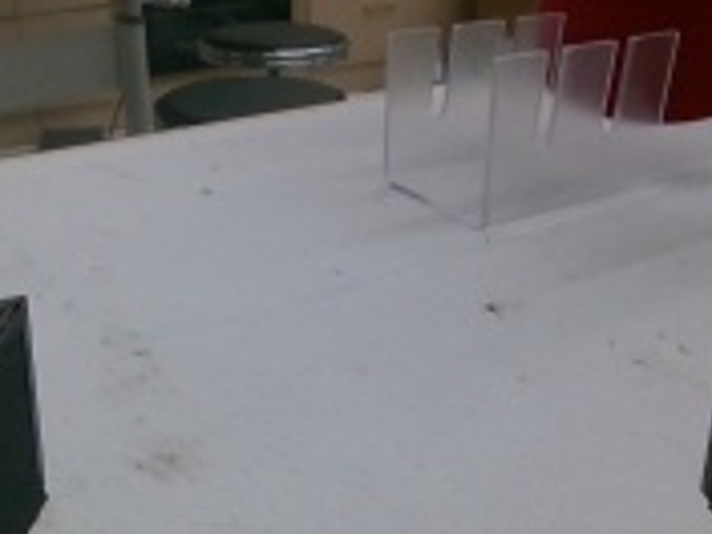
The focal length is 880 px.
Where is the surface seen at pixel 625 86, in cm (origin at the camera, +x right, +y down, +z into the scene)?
(11.1, -7.4, 37.8)

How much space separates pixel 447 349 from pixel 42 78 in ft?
6.377

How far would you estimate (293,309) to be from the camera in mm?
292

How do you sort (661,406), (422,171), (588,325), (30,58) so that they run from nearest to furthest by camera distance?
(661,406) < (588,325) < (422,171) < (30,58)

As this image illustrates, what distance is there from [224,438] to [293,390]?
0.029 m

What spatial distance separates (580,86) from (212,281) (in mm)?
169

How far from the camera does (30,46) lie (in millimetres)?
1956

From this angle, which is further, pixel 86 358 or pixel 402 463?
pixel 86 358

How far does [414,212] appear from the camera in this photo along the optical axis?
37.5 centimetres

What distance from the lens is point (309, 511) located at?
7.88 inches

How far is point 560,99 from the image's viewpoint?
35.9 cm

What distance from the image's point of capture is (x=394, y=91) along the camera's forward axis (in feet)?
1.294

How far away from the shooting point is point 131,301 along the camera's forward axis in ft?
0.970

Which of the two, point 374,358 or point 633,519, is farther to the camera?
point 374,358

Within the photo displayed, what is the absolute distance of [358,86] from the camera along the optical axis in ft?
10.321

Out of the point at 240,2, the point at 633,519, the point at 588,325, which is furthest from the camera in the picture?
the point at 240,2

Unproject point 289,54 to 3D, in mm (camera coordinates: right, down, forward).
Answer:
(-136, -420, 1757)

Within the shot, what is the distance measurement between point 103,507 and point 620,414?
5.43 inches

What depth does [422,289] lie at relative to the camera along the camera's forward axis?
0.308 meters

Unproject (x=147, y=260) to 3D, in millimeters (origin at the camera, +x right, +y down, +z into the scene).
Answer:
(-79, -2, 326)

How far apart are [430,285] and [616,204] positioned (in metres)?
0.119

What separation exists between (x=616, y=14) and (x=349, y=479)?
10.76 inches
